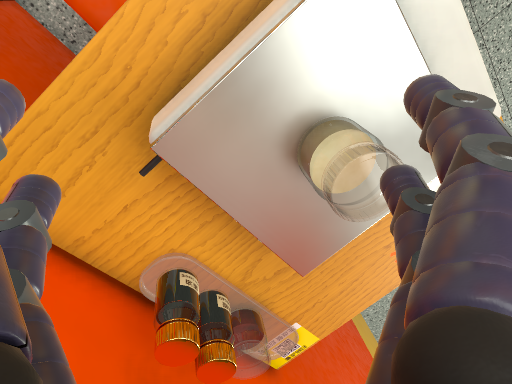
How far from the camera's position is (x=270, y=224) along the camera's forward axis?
37.5 centimetres

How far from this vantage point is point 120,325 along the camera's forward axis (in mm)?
443

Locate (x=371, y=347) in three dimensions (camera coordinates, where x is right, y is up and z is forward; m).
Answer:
(0.528, -0.711, 1.529)

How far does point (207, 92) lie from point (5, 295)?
0.259m

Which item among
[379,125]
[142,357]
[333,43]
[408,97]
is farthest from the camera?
[142,357]

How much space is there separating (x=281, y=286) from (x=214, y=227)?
17.0cm

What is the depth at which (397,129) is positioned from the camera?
1.135 feet

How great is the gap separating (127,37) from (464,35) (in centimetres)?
33.0

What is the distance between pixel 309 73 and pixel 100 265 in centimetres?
37.3

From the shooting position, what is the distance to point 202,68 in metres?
0.362

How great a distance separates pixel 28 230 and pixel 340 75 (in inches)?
10.68

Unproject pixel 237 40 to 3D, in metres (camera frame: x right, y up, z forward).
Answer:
(-0.018, 0.145, 0.321)

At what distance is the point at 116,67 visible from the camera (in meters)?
0.345

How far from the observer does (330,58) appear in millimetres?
296

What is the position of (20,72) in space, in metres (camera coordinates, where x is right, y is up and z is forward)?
(-0.471, 0.239, 0.669)

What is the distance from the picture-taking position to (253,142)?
321mm

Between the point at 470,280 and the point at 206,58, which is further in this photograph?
the point at 206,58

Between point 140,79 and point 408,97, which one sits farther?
point 140,79

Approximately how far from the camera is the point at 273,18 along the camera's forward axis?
0.945 feet

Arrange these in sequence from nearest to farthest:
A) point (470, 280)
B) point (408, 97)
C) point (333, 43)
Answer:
1. point (470, 280)
2. point (408, 97)
3. point (333, 43)

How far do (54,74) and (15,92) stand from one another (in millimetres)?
795

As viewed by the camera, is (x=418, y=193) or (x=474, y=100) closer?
(x=474, y=100)

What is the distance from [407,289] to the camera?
10.6 cm
